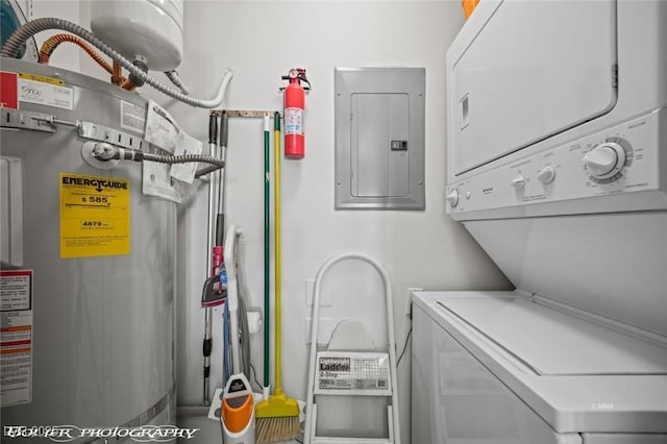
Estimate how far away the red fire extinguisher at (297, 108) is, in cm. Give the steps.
Edges: (296, 68), (296, 159)
Actual size ≈ 39.6 cm
Size in pixels = 159 − 68 = 91 px
Focal length ≈ 280 px
Depth = focal length × actual size ÷ size in pixels = 280 × 39.6 ÷ 91 = 121.8 cm
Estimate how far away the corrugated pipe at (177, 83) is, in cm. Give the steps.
Edges: (169, 71), (186, 95)
Actual size ≈ 11.1 cm
Size in pixels = √((186 − 169)² + (95 − 71)²) = 29 px
Depth = focal length × actual size ÷ size in pixels = 280 × 11.1 ÷ 29 = 107.2 cm
